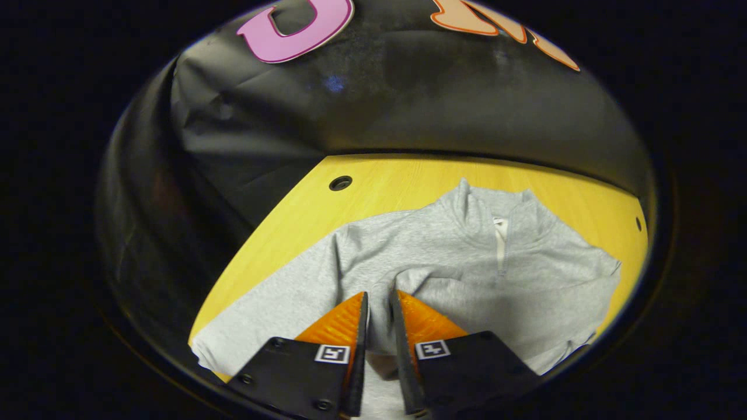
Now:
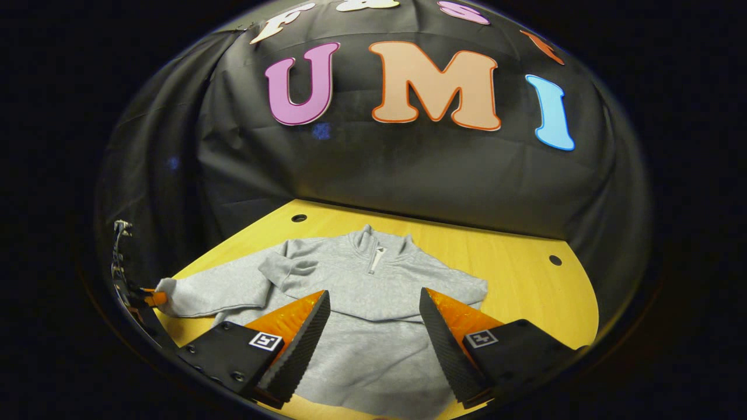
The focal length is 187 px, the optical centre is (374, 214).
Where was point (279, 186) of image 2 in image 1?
[300, 145]
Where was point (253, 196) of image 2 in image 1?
[270, 167]
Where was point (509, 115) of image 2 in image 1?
out of view
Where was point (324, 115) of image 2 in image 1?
[345, 31]
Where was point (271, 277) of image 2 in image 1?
hidden
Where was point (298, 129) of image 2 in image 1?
[306, 60]
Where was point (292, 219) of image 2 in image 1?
[331, 186]
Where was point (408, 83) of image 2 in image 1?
out of view
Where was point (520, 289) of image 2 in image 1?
out of view
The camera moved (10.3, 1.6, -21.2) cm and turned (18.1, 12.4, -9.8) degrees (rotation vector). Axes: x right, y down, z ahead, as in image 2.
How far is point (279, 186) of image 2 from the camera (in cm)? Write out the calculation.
In image 1: (300, 145)
Lens distortion: too large to triangulate
Depth by eye ~ 66.3 cm
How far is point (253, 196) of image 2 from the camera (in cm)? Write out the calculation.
In image 1: (270, 167)
Lens distortion: too large to triangulate
Depth by eye ~ 64.1 cm
